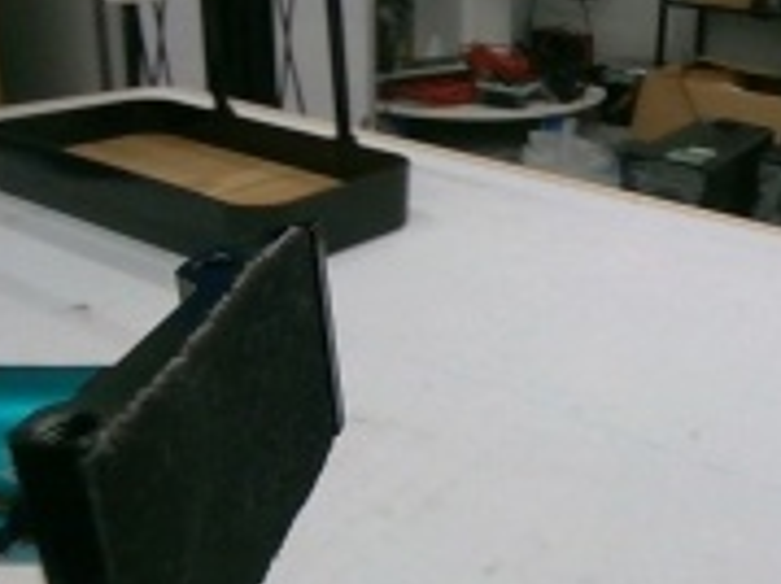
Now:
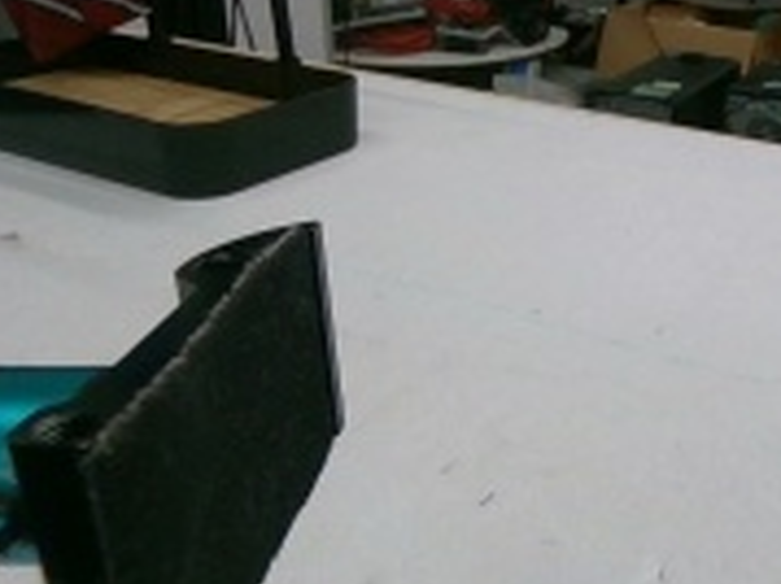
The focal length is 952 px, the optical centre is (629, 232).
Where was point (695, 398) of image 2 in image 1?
[728, 508]
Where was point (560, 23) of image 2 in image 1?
[598, 82]
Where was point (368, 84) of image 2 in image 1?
[419, 162]
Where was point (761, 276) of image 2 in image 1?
out of view
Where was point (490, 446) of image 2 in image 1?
[532, 548]
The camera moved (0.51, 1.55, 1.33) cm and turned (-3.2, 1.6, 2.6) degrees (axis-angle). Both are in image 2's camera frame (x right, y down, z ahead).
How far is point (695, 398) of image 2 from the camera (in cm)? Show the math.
Same point in image 1: (728, 508)
Lens distortion: small
Without the rotation = (728, 508) rotated by (3.2, -1.6, -2.6) degrees = (711, 447)
Shift in y = 447 − 398 = 49 px
Pixels from centre = 447 − 232 = 215 px
Depth = (focal length × move down − pixels from centre × move ahead) / shift = (952 × 1.55 − 215 × 1.33) / 49 = (1475.6 − 285.95) / 49 = 1189.65 / 49 = 24.3 cm
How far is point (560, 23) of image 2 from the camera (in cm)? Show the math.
Same point in image 1: (598, 82)
Lens distortion: small
Without the rotation = (598, 82) rotated by (3.2, -1.6, -2.6) degrees = (563, 29)
Shift in y = 29 − 23 = 6 px, too small to triangulate
Estimated depth ≈ 322.7 cm
